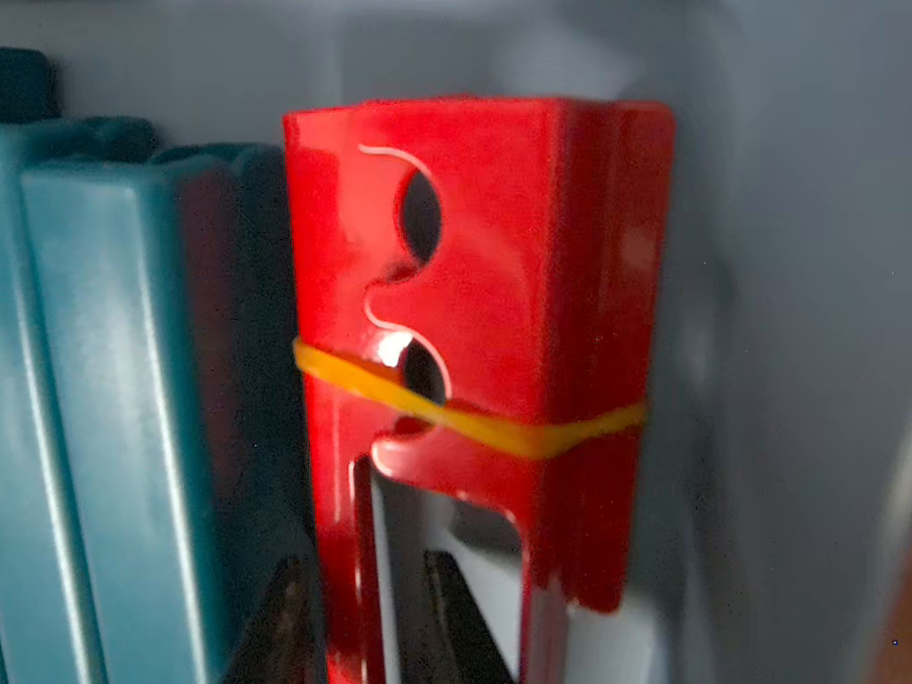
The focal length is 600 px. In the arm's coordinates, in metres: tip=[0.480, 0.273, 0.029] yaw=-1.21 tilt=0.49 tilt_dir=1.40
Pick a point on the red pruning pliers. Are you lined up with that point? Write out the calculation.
Red pruning pliers: pixel (470, 282)
Where the gripper would land: (385, 599)
Gap right in the picture ≈ 0.016 m
Gap up in the picture ≈ 0.053 m
Picture right, in the arm's axes = (cos(yaw), sin(yaw)) = (cos(-1.21), sin(-1.21)) = (0.353, -0.936)
Picture up, in the arm's axes = (-sin(yaw), cos(yaw)) = (0.936, 0.353)
Move = gap right * picture right + gap up * picture up = 0.016 * (0.353, -0.936) + 0.053 * (0.936, 0.353) = (0.055, 0.004) m
New position = tip + move = (0.480, 0.273) + (0.055, 0.004) = (0.535, 0.277) m
Distance to move = sqrt(0.055^2 + 0.004^2) = 0.055 m
Lined up (within 0.02 m)? 0.055 >= 0.02, so no
